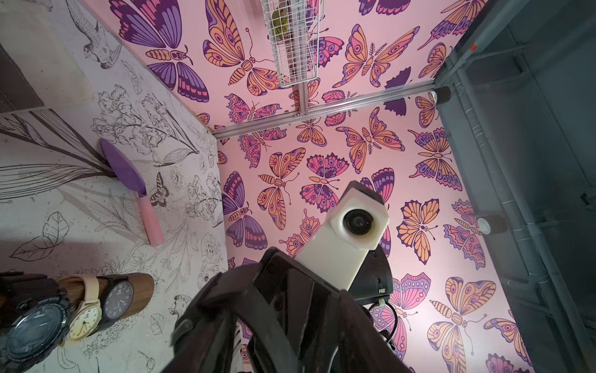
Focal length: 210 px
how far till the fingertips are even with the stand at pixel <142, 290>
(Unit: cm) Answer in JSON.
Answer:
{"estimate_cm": 14}
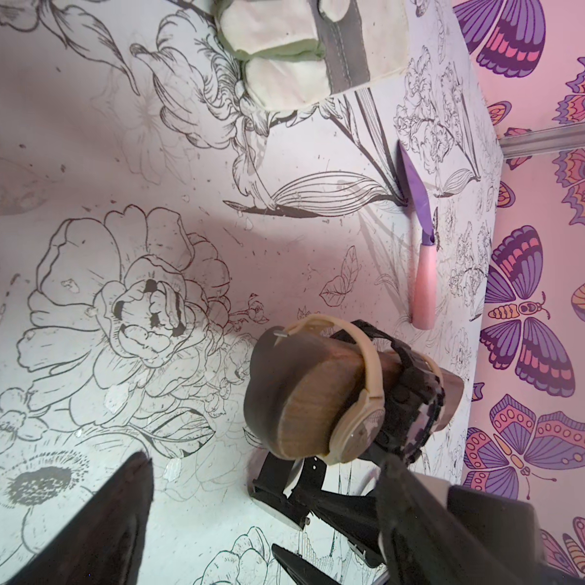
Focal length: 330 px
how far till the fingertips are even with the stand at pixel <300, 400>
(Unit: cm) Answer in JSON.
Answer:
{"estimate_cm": 3}
